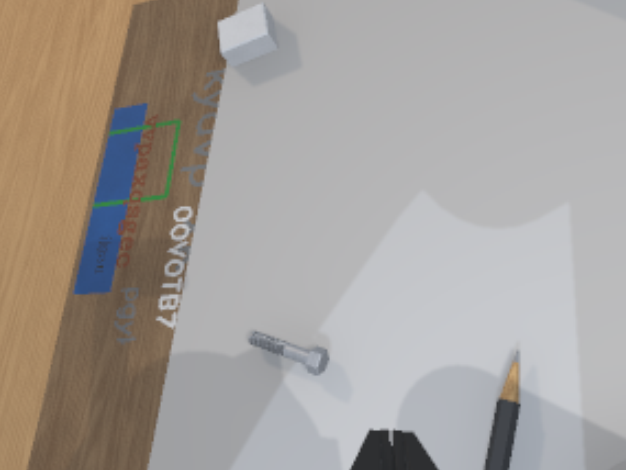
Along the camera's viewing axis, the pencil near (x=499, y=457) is 25.2 cm out.
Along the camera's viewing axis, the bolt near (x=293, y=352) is 30.7 cm out.
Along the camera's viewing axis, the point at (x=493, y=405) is 27.0 cm out.
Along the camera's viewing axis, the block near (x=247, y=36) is 39.4 cm out.
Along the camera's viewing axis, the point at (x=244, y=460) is 30.7 cm out.
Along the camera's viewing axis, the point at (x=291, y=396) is 31.0 cm out.
